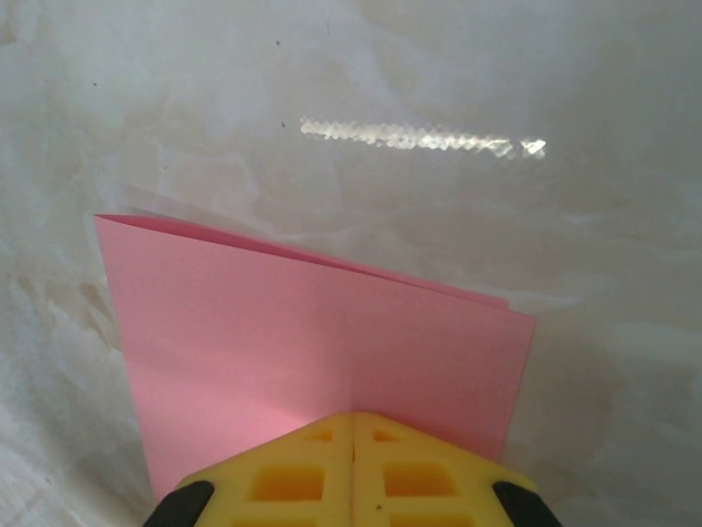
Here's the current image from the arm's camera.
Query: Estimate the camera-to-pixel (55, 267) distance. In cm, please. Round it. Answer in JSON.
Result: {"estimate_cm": 13}
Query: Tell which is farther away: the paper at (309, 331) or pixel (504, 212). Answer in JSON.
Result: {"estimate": "paper at (309, 331)"}
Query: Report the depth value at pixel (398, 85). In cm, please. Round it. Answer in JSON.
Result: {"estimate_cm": 7}
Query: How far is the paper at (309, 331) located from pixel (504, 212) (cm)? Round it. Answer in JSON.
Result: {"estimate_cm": 5}
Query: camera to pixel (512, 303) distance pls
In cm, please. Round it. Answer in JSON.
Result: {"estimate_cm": 7}
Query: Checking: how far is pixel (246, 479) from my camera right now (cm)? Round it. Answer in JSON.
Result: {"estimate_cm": 6}
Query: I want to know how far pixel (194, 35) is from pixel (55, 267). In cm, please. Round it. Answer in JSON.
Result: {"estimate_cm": 9}
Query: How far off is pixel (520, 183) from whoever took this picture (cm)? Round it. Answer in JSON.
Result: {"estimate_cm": 6}
